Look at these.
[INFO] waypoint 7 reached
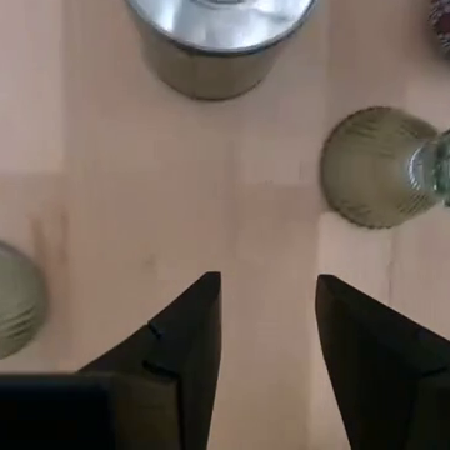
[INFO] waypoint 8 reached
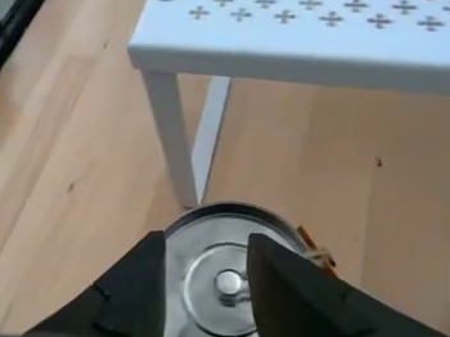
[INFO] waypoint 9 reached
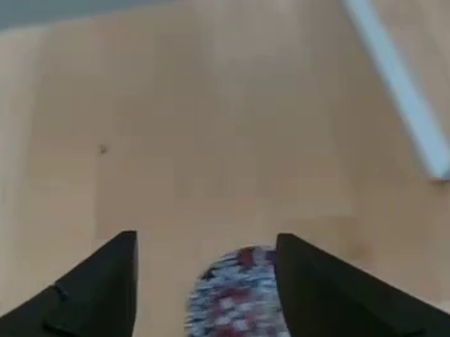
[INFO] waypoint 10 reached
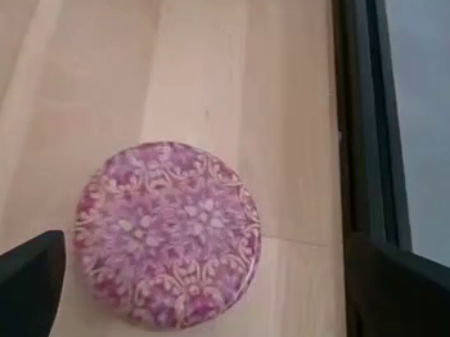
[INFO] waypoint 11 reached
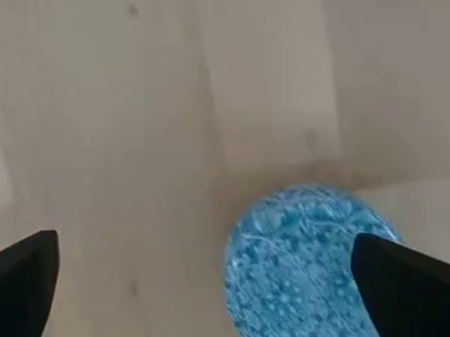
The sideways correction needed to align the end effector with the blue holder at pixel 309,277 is 3.4 centimeters to the right.
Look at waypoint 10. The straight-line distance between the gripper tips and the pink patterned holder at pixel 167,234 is 3.0 centimeters.
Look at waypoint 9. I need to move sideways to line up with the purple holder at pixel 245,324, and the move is 1.7 centimeters to the right.
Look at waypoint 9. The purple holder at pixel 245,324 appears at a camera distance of 15.8 centimeters.
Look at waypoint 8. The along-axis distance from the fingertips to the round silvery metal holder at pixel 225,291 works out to 4.8 centimeters.
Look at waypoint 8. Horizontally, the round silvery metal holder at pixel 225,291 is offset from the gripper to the right.
